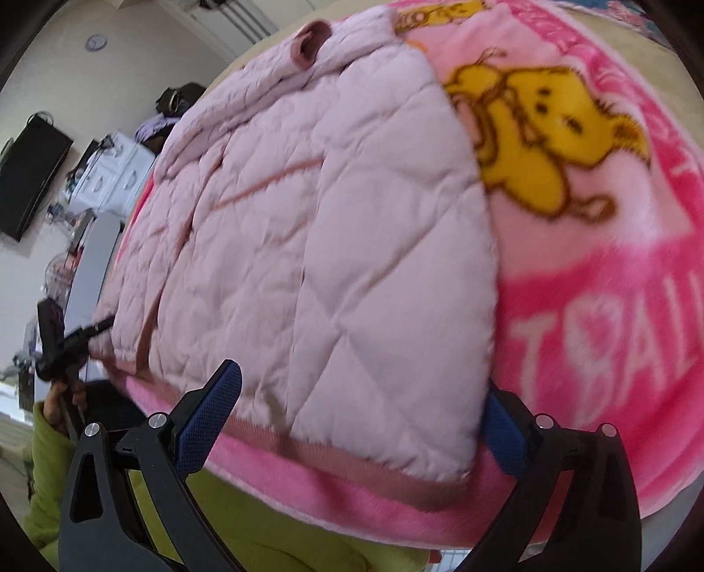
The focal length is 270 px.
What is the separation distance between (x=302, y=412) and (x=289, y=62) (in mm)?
354

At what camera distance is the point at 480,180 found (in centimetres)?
11.7

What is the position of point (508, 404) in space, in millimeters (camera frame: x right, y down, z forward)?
(53, 39, 74)

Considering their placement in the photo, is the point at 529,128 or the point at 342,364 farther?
the point at 529,128

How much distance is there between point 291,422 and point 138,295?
27.9 cm

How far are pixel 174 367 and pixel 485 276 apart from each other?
23.2 centimetres

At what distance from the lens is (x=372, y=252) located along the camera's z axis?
119mm

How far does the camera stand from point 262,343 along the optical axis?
0.145 metres

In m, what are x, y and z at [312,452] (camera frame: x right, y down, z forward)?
(-0.018, 0.079, 0.113)

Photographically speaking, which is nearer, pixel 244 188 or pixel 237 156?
pixel 244 188

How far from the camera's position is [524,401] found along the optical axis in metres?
0.088

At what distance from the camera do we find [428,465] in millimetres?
81

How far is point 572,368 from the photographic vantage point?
0.265ft

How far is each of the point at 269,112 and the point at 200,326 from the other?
270mm

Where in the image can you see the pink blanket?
[616,282]

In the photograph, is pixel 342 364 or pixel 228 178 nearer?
pixel 342 364

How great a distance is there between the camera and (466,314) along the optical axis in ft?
0.297

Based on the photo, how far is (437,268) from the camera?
98 millimetres
